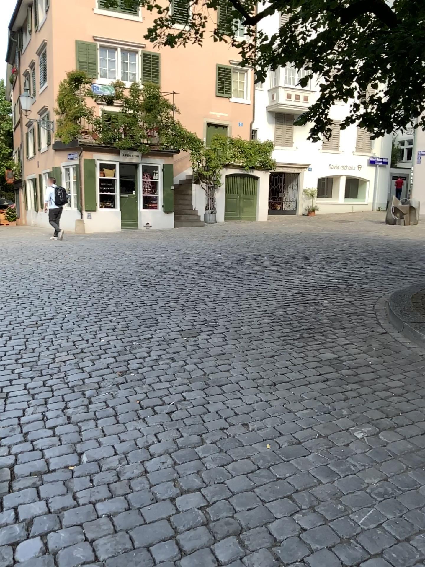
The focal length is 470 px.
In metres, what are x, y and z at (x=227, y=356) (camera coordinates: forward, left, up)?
(4.09, -0.13, -0.65)

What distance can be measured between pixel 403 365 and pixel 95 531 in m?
2.84

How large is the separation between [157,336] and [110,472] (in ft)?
7.23

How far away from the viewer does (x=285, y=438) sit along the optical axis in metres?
2.75

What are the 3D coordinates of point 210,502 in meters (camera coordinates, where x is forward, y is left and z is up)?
(2.20, 0.01, -1.03)

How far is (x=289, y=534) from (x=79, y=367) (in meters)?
2.39

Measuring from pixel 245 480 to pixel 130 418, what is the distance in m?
0.96

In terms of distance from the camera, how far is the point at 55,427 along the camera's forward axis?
291 centimetres

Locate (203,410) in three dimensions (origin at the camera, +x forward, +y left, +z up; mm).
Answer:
(3115, 65, -847)

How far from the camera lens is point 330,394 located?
132 inches

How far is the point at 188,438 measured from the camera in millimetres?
2758

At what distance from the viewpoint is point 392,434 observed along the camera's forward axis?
279 centimetres

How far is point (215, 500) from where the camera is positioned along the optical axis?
221 cm

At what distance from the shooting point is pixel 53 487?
91.9 inches

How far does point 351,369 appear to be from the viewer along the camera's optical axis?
381 cm

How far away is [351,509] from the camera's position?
7.04ft
